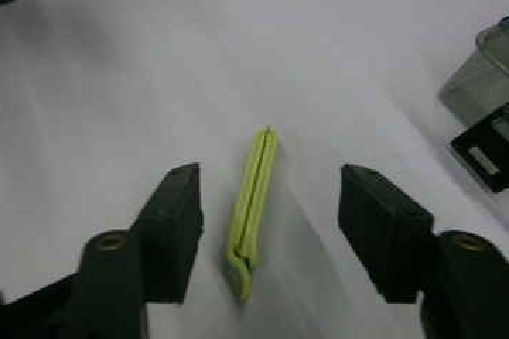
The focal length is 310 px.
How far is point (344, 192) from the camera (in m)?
0.094
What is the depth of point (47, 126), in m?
0.141
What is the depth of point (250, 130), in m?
0.141
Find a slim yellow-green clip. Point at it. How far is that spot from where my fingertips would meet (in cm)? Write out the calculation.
Where the fingertips would meet: pixel (269, 187), depth ~ 11.2 cm
Slim yellow-green clip: pixel (253, 205), depth ~ 11.4 cm
Forward = object depth - fingertip depth = 11.4 - 11.2 = 0.2 cm
Right of the fingertips ~ -0.6 cm
Down from the fingertips ~ 0.7 cm
Straight-line distance = sqrt(forward**2 + right**2 + down**2) = sqrt(0.2**2 + (-0.6)**2 + 0.7**2) = 0.9 cm
